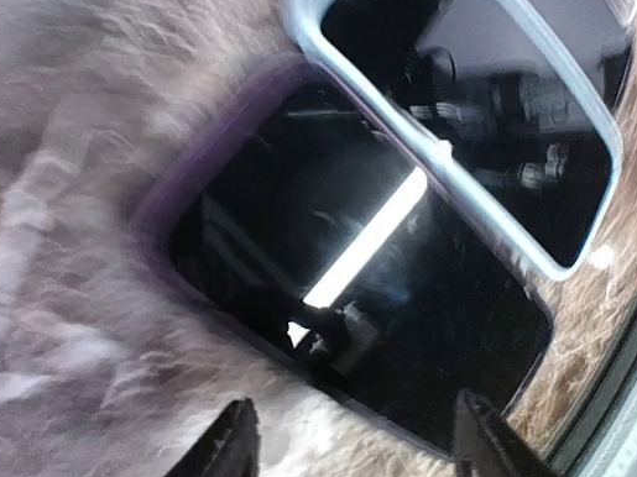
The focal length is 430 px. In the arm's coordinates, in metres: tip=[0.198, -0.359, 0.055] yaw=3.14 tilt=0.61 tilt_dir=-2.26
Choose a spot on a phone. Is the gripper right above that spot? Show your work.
Phone: at (317, 236)
Where the gripper would land: (306, 369)
Offset right in the image ≈ 0.004 m
Offset up in the image ≈ 0.043 m
Image right, in the arm's axes = (cos(yaw), sin(yaw)) = (cos(3.14), sin(3.14)) = (-1.000, 0.002)
Image up, in the arm's axes = (-sin(yaw), cos(yaw)) = (-0.002, -1.000)
Move = offset right * image right + offset up * image up = 0.004 * (-1.000, 0.002) + 0.043 * (-0.002, -1.000) = (-0.004, -0.043) m
New position = tip + move = (0.198, -0.359) + (-0.004, -0.043) = (0.194, -0.402) m
Distance to move = sqrt((-0.004)^2 + (-0.043)^2) = 0.043 m
Lined up (within 0.02 m)? 0.043 >= 0.02, so no
